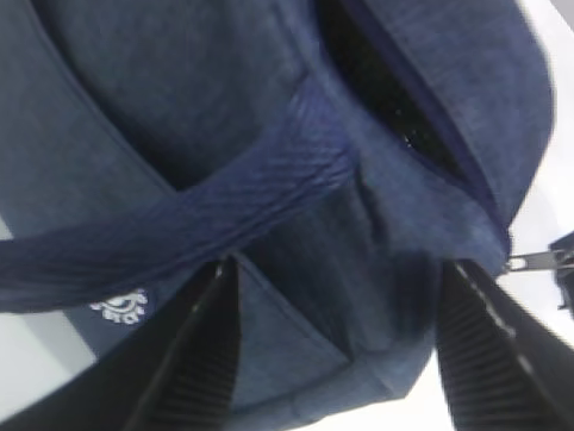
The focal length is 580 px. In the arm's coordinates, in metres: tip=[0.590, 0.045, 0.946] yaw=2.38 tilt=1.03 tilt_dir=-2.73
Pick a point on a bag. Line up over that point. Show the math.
Bag: pixel (306, 104)
Where the gripper would land: (97, 404)
Offset right in the picture ~ -0.016 m, after correcting for the viewing angle (in raw pixels, the point is right of the landing spot)
Offset up in the picture ~ 0.037 m
Picture right, in the arm's axes = (cos(yaw), sin(yaw)) = (cos(2.38), sin(2.38)) = (-0.724, 0.690)
Picture up, in the arm's axes = (-sin(yaw), cos(yaw)) = (-0.690, -0.724)
Move = offset right * picture right + offset up * picture up = -0.016 * (-0.724, 0.690) + 0.037 * (-0.690, -0.724) = (-0.014, -0.038) m
New position = tip + move = (0.590, 0.045) + (-0.014, -0.038) = (0.576, 0.007) m
Distance to move = sqrt((-0.014)**2 + (-0.038)**2) = 0.040 m
Lined up before the move (within 0.02 m)? 0.040 >= 0.02, so no
